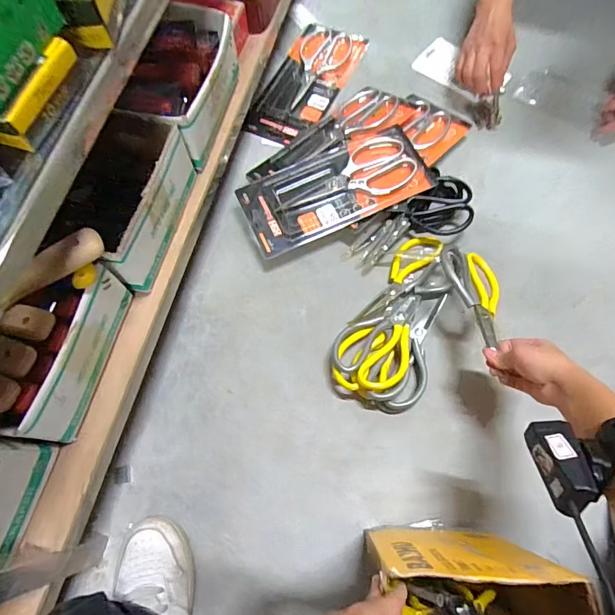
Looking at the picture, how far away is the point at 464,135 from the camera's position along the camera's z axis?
2.299 feet

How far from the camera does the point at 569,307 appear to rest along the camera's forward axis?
0.606 m

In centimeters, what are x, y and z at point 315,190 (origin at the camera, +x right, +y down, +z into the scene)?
(1.2, -17.6, 63.8)

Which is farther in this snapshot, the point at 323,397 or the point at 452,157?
the point at 452,157

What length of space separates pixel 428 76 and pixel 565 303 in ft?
1.526

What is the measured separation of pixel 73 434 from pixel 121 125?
0.366m

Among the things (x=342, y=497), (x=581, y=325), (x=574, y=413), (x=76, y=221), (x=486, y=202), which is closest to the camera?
(x=574, y=413)

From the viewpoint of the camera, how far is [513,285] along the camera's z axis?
626 millimetres

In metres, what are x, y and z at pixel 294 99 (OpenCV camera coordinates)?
(-0.023, -0.369, 0.759)

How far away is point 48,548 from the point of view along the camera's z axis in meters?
0.426

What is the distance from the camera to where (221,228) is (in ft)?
2.234

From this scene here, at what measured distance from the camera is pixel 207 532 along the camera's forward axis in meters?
0.515

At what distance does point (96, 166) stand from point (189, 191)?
0.111m

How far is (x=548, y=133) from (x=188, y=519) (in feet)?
2.672

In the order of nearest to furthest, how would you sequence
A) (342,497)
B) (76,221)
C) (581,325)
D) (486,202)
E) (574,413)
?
1. (574,413)
2. (76,221)
3. (342,497)
4. (581,325)
5. (486,202)

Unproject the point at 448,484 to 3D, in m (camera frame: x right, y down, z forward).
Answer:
(0.184, 0.230, 0.532)

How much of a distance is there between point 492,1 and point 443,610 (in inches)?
31.76

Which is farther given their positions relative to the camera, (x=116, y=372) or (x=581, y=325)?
(x=581, y=325)

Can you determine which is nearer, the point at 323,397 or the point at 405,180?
the point at 323,397

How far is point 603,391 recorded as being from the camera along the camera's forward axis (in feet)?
1.182

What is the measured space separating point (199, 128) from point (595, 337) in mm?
612

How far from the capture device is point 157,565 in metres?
0.463

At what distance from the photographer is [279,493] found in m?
0.529
